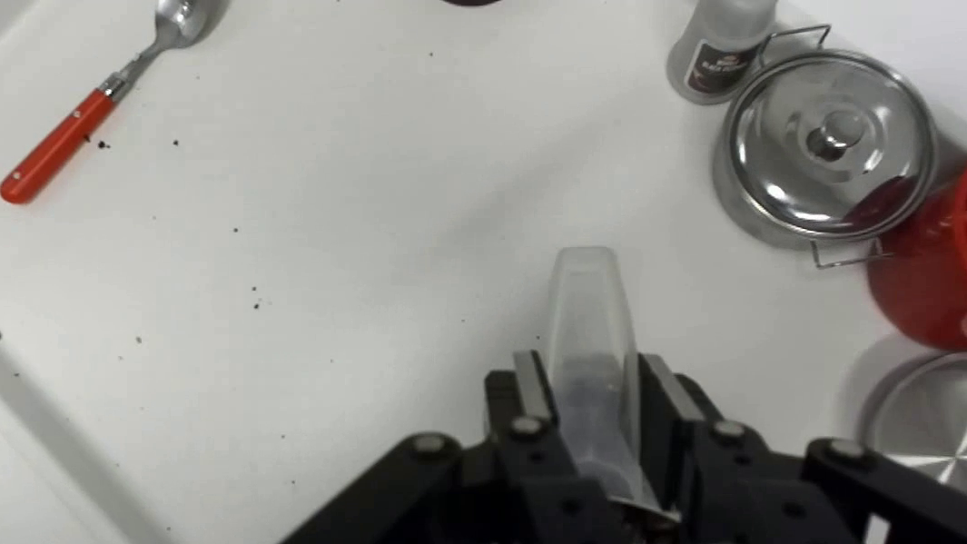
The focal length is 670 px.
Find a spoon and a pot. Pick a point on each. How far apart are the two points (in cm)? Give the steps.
Spoon: pixel (35, 166), depth ≈ 38.9 cm
Pot: pixel (826, 146), depth ≈ 32.3 cm
Gap across the image ≈ 42.5 cm
Depth gap = 38.9 - 32.3 = 6.6 cm
Total distance = √(gap across the image² + depth gap²) = √(42.5² + 6.6²) = 43.0 cm
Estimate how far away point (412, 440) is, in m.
0.12
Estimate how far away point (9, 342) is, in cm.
38.6
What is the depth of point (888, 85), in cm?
33.2
